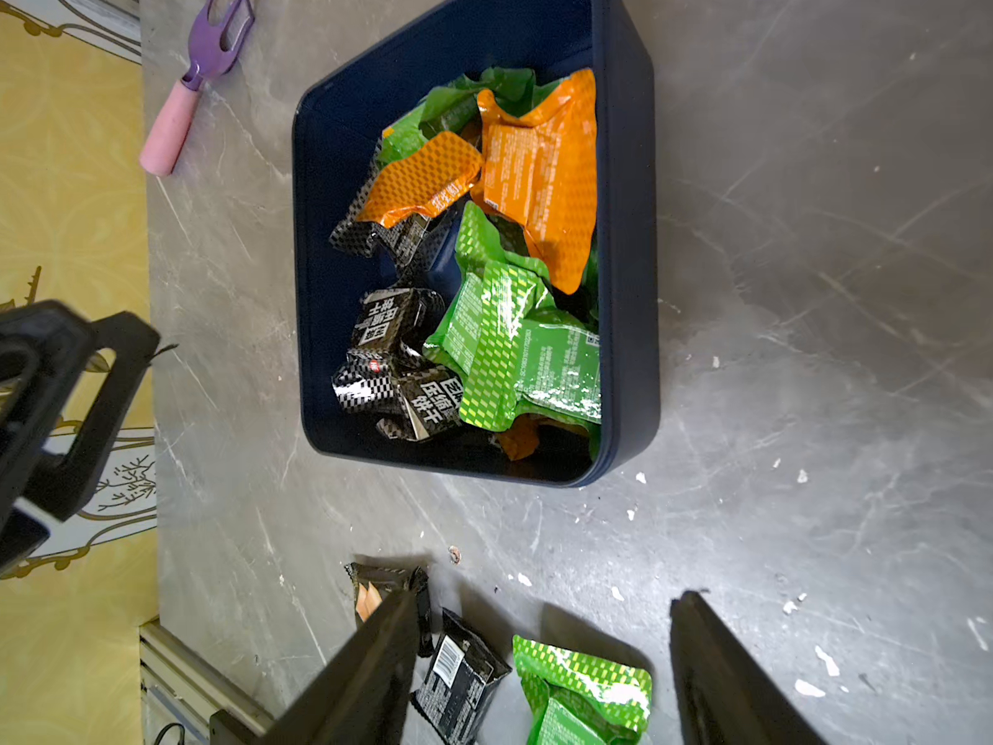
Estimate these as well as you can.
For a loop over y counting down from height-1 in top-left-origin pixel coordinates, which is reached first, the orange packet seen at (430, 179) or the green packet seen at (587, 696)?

the green packet

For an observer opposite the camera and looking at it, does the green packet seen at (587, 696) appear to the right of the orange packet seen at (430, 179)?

no

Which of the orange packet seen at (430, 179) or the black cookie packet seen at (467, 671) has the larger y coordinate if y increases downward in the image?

the black cookie packet

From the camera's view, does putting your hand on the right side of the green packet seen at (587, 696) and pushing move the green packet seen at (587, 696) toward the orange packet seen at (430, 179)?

yes

